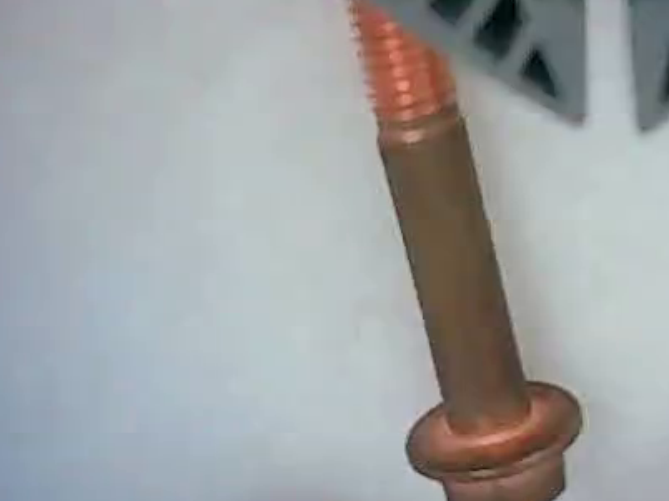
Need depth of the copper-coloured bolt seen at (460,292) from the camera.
1.9 inches
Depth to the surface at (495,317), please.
1.9 inches
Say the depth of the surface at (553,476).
2.0 inches
